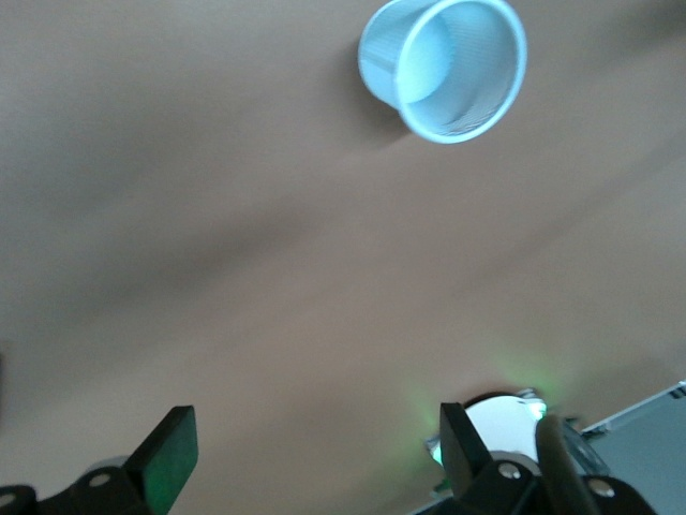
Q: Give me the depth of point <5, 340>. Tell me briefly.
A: The distance between the lens and point <5, 340> is 0.385 m.
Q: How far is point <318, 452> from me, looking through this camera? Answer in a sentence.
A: From where the picture was taken, point <318, 452> is about 0.586 m away.
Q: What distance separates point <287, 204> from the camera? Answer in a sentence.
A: From the viewpoint of this photo, point <287, 204> is 0.381 m away.
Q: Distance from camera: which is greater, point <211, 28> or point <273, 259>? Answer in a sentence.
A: Looking at point <211, 28> and point <273, 259>, the one further back is point <273, 259>.
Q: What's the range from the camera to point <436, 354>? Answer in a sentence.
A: As far as I can tell, point <436, 354> is 0.536 m from the camera.
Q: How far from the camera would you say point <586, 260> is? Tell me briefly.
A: The z-distance from the camera to point <586, 260> is 0.510 m.
